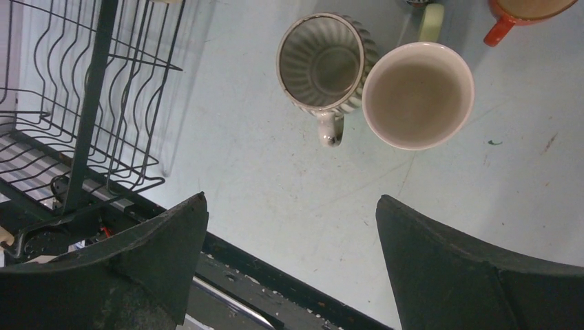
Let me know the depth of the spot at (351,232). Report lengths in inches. 14.5in
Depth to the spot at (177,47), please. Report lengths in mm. 411mm
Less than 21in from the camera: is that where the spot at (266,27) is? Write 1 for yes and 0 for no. 1
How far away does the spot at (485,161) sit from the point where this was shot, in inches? 12.0in
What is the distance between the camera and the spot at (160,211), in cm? 47.1cm
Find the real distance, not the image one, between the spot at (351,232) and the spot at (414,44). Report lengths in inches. 9.0in
